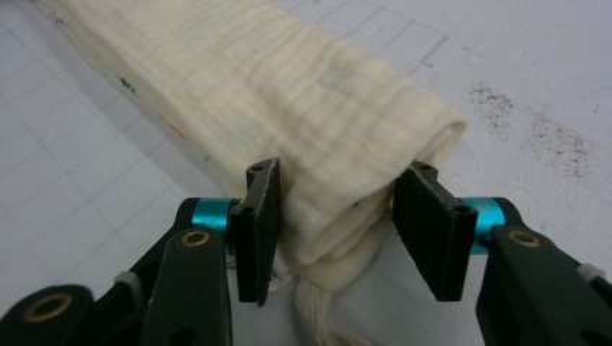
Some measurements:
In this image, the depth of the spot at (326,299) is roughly 97 mm.
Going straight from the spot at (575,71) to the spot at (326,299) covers 148 mm.
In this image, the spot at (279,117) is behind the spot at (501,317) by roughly 36 mm.
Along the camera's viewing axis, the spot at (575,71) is 140 mm out.
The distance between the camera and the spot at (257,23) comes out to 125 mm.
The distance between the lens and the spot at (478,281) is 97 mm.
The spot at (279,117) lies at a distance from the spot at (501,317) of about 75 mm.
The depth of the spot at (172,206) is 116 mm.
